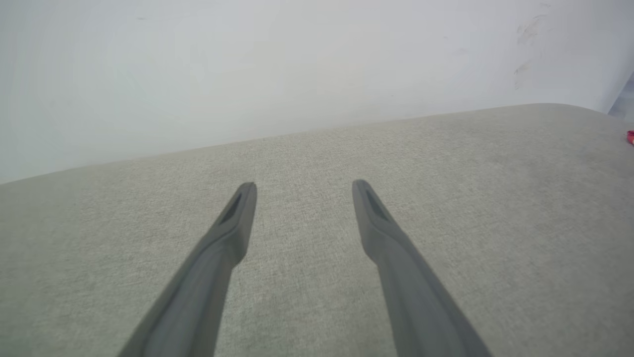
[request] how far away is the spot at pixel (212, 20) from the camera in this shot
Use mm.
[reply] 414 mm
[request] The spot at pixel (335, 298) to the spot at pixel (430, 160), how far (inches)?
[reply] 7.6 in
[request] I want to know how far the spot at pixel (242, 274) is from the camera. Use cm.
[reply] 16.0 cm
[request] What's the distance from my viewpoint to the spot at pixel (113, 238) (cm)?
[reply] 19.0 cm
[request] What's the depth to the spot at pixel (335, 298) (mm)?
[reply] 146 mm
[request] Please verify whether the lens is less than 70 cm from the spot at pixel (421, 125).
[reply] yes
